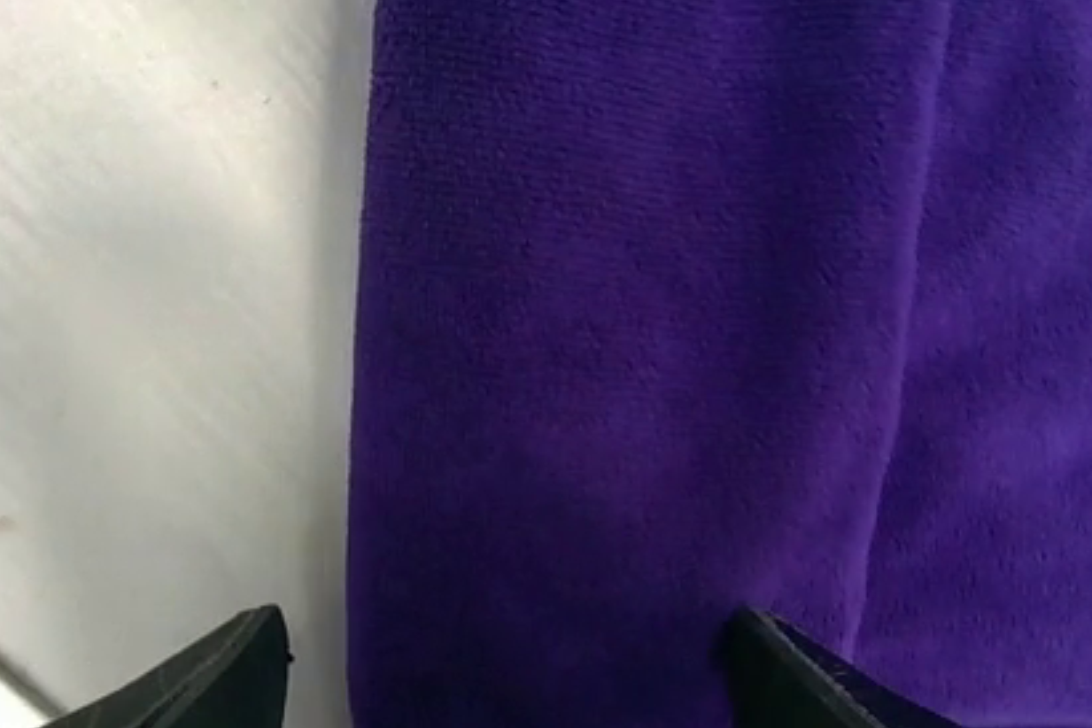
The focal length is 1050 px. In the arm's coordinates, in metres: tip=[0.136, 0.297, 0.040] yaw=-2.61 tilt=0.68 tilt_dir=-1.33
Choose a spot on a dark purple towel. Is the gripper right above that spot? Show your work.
Dark purple towel: at (856, 240)
Where the gripper would land: (499, 627)
Offset right in the picture ≈ 0.045 m
Offset up in the picture ≈ 0.055 m
Picture right, in the arm's axes = (cos(yaw), sin(yaw)) = (cos(-2.61), sin(-2.61)) = (-0.862, -0.507)
Picture up, in the arm's axes = (-sin(yaw), cos(yaw)) = (0.507, -0.862)
Move = offset right × picture right + offset up × picture up = 0.045 × (-0.862, -0.507) + 0.055 × (0.507, -0.862) = (-0.011, -0.070) m
New position = tip + move = (0.136, 0.297) + (-0.011, -0.070) = (0.125, 0.227) m
Length of the move = √((-0.011)² + (-0.070)²) = 0.071 m
Lined up (within 0.02 m)? 0.071 ≥ 0.02, so no
